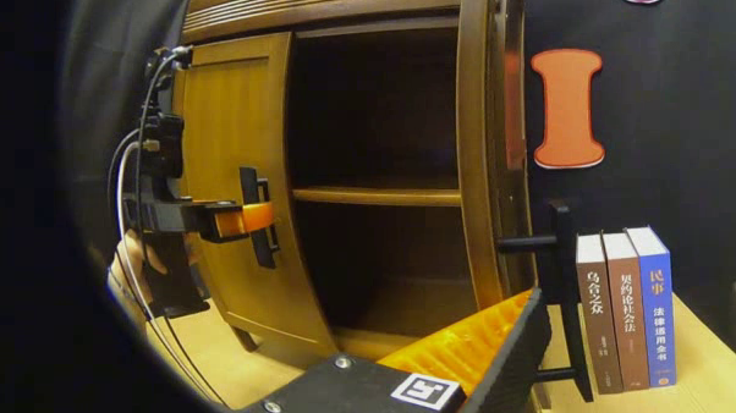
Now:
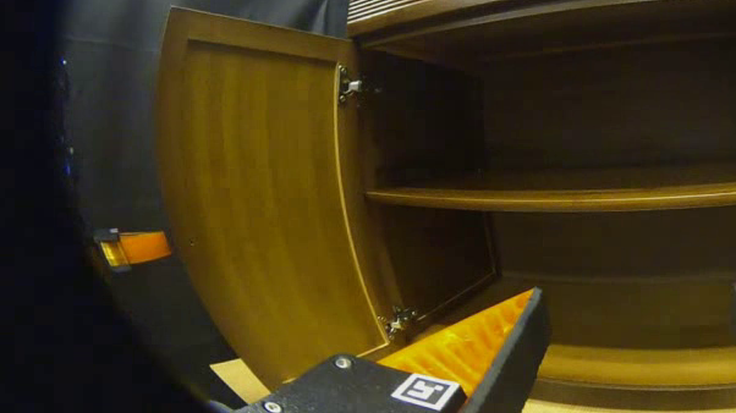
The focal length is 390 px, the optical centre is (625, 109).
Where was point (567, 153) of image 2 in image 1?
[352, 161]
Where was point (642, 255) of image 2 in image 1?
[419, 260]
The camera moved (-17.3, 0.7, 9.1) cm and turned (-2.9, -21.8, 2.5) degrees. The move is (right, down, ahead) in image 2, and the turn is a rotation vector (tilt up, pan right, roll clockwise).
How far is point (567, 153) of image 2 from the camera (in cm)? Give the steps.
Match in image 1: (352, 161)
Lens distortion: too large to triangulate
Depth by eye ≈ 77.9 cm
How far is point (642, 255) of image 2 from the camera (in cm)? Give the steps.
Match in image 1: (419, 260)
Lens distortion: too large to triangulate
Depth by eye ≈ 76.1 cm
